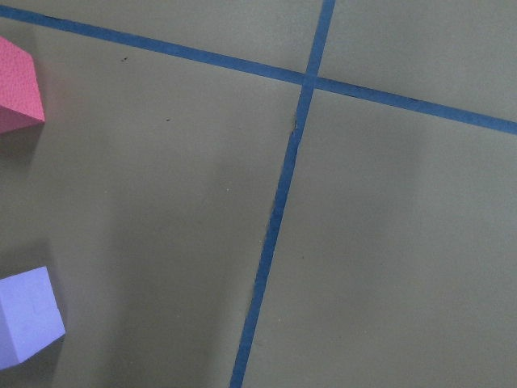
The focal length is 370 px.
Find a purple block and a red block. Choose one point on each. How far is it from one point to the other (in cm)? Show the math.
Purple block: pixel (29, 320), depth ≈ 27.7 cm
Red block: pixel (16, 89), depth ≈ 29.5 cm
Difference across the image ≈ 17.9 cm
Depth difference = 29.5 - 27.7 = 1.8 cm
Distance = √(difference across the image² + depth difference²) = √(17.9² + 1.8²) = 18.0 cm
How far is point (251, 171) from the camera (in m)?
0.315
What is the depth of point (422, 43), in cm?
31.4
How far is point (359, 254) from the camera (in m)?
0.312
